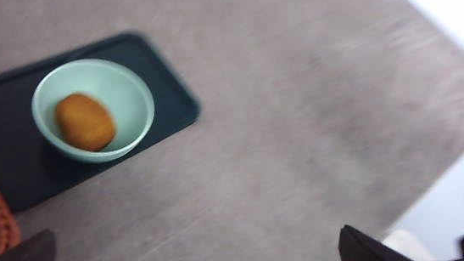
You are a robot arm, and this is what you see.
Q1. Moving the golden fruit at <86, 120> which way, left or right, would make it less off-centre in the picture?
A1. right

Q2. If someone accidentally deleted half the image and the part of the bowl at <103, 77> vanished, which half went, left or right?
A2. left

